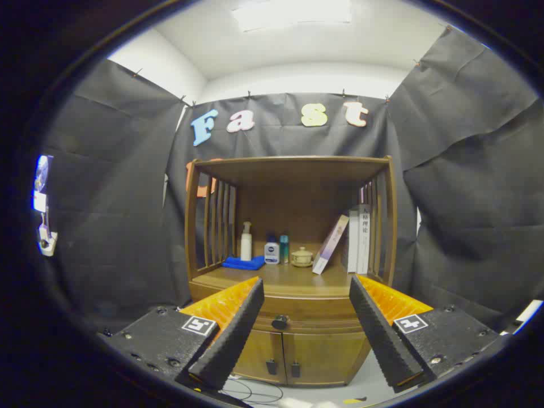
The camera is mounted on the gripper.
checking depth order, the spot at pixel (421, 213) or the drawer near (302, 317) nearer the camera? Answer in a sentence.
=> That's the drawer near (302, 317).
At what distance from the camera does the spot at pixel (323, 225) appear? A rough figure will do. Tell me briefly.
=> Around 924 mm.
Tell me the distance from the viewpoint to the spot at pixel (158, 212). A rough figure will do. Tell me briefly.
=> 1273 mm or so.
